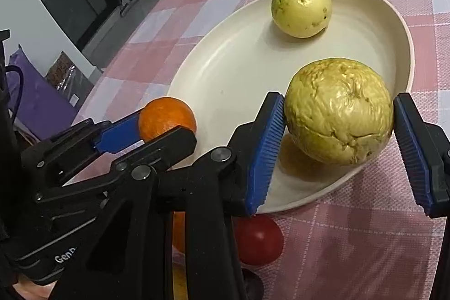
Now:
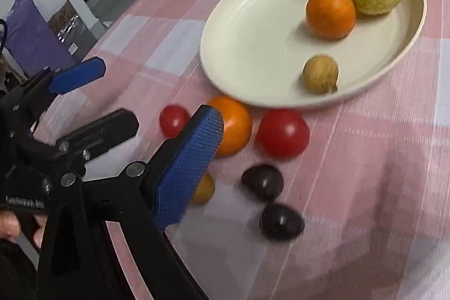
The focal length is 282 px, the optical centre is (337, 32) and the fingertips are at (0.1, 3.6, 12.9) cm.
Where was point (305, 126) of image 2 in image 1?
[277, 229]
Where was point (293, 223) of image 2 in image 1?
out of view
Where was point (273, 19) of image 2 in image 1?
[239, 80]
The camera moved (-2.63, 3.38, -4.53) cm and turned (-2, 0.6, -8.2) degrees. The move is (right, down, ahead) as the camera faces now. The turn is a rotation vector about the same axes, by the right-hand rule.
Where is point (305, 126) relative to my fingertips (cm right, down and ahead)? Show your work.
Same point in image 1: (277, 229)
Lens distortion: too large to triangulate
Depth by eye ≈ 15.8 cm
Right of the camera ≈ -1.9 cm
Down from the camera ≈ 5.5 cm
From the fingertips = (right, down, depth) - fingertips = (-1.9, 5.5, 15.8) - (0.1, 3.6, 12.9) = (-2.0, 1.9, 2.9) cm
Between the fingers? no
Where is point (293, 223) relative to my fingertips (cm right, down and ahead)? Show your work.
Same point in image 1: out of view, so can't triangulate
Depth by eye ≈ 11.6 cm
Right of the camera ≈ -2.2 cm
Down from the camera ≈ 9.6 cm
From the fingertips = (right, down, depth) - fingertips = (-2.2, 9.6, 11.6) - (0.1, 3.6, 12.9) = (-2.3, 6.0, -1.3) cm
Between the fingers? no
